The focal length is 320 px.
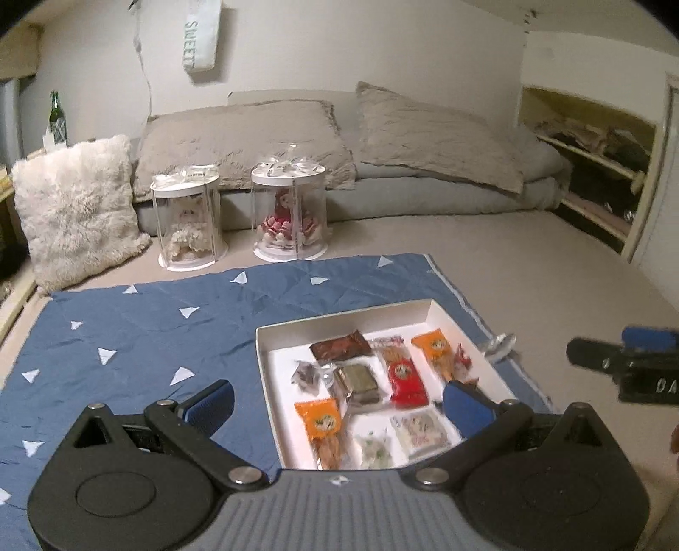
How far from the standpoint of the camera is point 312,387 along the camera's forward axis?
1.440 ft

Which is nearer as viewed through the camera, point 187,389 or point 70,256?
point 187,389

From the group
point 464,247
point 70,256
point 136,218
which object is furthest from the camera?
point 464,247

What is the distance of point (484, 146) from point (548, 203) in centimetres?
43.8

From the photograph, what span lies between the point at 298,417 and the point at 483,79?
1.60m

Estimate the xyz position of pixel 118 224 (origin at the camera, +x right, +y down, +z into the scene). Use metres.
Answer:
(-0.572, -0.221, 0.651)

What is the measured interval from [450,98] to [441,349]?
1.27m

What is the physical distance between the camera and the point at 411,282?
0.67 meters

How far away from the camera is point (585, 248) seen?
0.98 m

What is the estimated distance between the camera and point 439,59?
1006mm

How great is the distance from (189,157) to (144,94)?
1.543ft

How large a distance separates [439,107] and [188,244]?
116.6cm

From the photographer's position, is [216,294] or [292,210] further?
[292,210]

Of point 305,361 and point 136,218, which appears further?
point 136,218

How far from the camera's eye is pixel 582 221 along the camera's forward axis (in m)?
1.08

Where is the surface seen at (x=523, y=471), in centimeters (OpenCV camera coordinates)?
(4.1, 3.6, 5.5)

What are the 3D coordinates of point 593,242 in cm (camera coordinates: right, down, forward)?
(112.1, -29.6, 103.7)

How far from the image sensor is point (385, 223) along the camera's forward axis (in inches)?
38.56

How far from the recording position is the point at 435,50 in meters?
0.98

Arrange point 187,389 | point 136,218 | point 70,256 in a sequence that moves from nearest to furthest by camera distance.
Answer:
point 187,389, point 70,256, point 136,218

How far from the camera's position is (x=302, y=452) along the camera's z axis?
1.198ft

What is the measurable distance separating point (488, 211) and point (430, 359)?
2.960 ft

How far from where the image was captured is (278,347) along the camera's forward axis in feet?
1.66
